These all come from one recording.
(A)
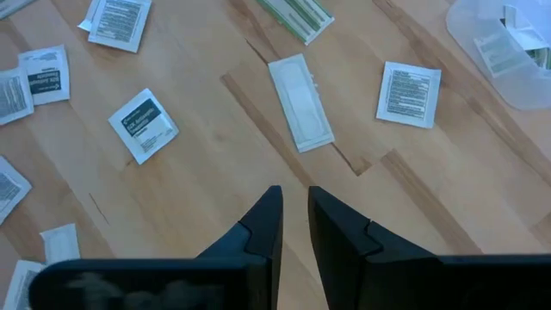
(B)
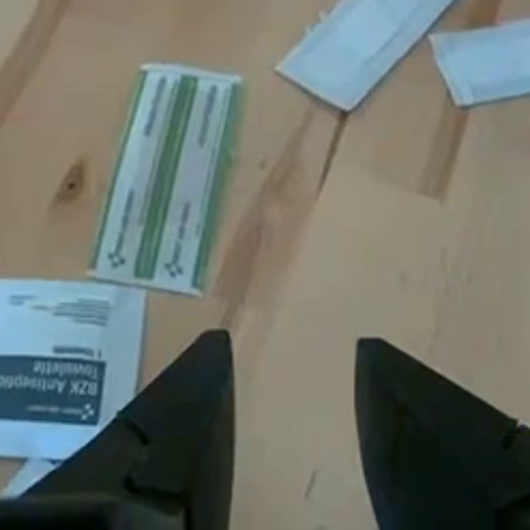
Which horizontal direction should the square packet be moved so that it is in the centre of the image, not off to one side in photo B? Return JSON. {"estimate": "right"}
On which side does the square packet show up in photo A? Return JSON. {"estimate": "right"}
